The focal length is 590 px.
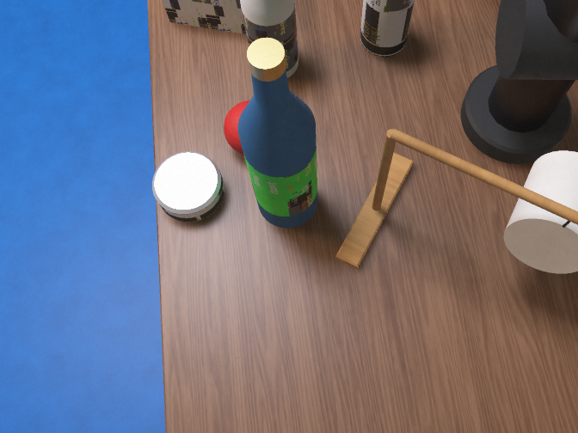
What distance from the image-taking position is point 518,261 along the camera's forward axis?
2.296 feet

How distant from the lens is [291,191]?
628 mm

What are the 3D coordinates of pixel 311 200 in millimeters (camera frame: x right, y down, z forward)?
(27, -19, 691)

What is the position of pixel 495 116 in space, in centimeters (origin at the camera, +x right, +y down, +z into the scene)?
(26.0, -12.6, 72.6)

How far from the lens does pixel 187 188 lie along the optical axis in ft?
2.365

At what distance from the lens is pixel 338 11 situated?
84.9cm

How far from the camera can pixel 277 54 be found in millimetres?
465

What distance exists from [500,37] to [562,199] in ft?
0.664

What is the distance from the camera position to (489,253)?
0.705 metres

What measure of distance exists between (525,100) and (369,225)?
23.2cm

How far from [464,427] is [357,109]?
0.419 m

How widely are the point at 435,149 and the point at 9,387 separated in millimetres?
1162

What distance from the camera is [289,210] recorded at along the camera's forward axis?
679 mm

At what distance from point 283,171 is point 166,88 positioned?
0.316 m

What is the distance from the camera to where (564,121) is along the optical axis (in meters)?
0.726

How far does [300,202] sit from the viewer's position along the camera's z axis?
0.667 metres

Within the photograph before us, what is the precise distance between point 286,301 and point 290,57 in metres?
0.321

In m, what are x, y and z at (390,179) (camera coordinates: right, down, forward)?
(0.128, -0.046, 0.735)
